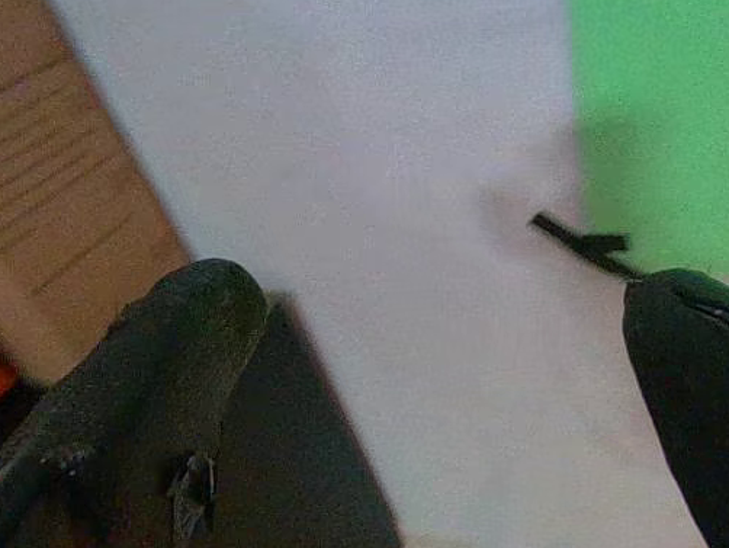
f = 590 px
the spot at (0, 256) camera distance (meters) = 0.447
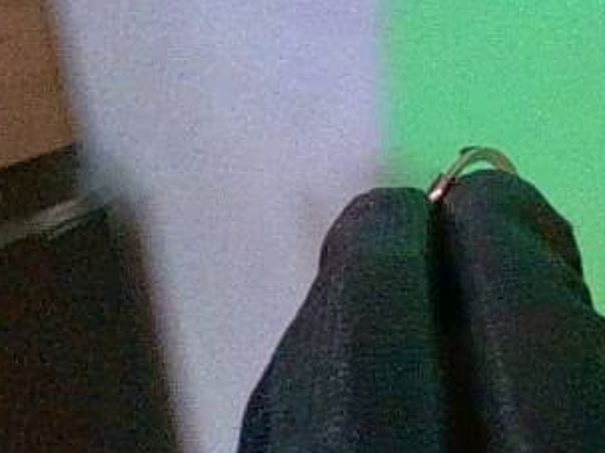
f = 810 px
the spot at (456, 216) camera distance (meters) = 0.086
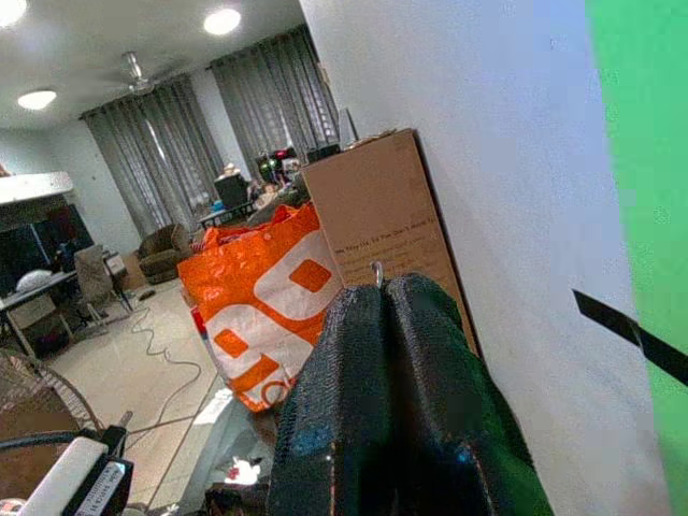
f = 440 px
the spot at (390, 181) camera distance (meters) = 0.594
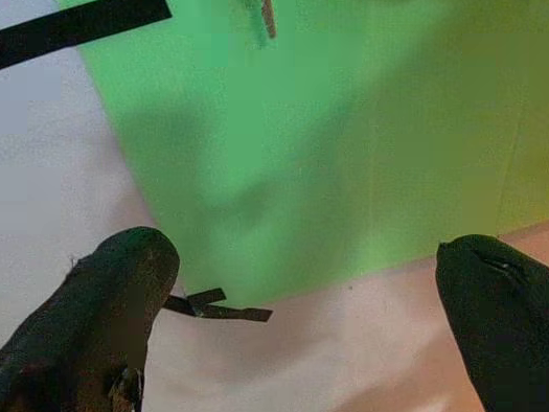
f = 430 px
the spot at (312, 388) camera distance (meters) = 0.461
